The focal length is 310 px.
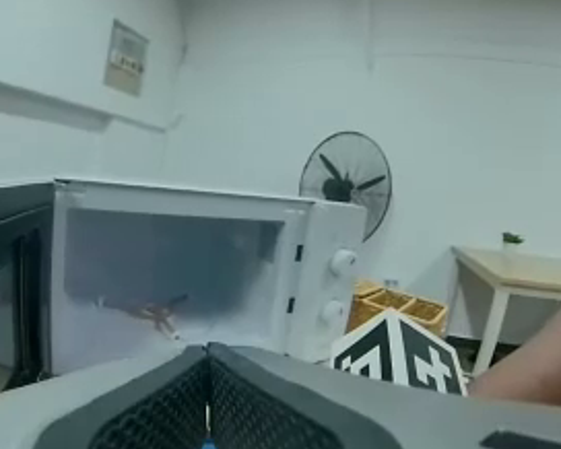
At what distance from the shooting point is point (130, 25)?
2067 millimetres

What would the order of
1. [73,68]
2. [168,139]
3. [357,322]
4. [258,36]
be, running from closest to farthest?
[357,322] → [73,68] → [258,36] → [168,139]

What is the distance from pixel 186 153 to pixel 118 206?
2616 millimetres

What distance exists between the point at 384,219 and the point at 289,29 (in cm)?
174.4

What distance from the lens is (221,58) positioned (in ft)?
8.506

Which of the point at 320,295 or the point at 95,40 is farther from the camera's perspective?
the point at 95,40

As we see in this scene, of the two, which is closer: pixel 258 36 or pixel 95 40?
pixel 95 40

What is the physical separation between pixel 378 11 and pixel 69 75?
243.7cm

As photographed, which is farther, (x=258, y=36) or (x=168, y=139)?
(x=168, y=139)

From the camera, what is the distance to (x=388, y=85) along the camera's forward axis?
227.8 centimetres

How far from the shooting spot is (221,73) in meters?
2.609

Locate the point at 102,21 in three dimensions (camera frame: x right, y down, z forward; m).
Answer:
(-1.274, -1.545, 1.785)

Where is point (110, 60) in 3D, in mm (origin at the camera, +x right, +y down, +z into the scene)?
(-1270, -1282, 1960)

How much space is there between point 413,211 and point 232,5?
94.92 inches

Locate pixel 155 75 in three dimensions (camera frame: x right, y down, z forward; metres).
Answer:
(-1.095, -1.380, 2.486)

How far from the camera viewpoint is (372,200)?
7.226 ft

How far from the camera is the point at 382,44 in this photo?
88.72 inches

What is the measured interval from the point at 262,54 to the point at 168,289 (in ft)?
8.240

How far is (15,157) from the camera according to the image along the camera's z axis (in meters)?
1.493

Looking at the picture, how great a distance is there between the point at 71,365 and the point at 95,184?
22.4cm

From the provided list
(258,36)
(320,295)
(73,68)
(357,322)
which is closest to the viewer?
(320,295)

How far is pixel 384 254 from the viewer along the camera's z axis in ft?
7.850

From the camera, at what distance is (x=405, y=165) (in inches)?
90.78
